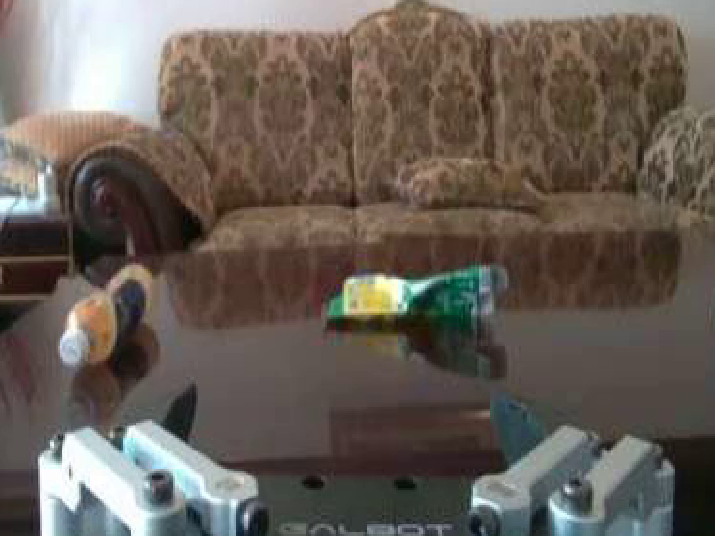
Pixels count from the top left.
Please tell me the depth of the point at column 31, row 31 as seen from the camera.
2.52m
What's the depth of the point at column 377, row 460 in this frame?
0.60m
Which of the point at column 216, row 308 and the point at column 62, row 156 is at the front, depth-wise?
the point at column 216, row 308
